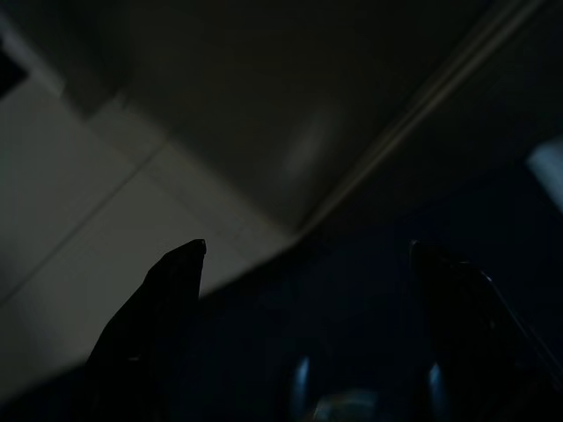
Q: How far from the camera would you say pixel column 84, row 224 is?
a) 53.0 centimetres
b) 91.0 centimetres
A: b
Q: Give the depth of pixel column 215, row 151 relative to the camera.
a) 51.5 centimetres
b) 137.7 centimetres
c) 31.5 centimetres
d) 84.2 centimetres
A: d
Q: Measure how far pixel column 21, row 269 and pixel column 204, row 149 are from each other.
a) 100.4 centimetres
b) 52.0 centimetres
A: b
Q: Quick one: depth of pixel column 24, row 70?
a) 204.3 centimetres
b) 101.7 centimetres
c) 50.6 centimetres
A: b
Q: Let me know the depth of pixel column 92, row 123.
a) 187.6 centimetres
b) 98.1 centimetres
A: b
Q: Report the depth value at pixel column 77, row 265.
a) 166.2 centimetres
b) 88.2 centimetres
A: b
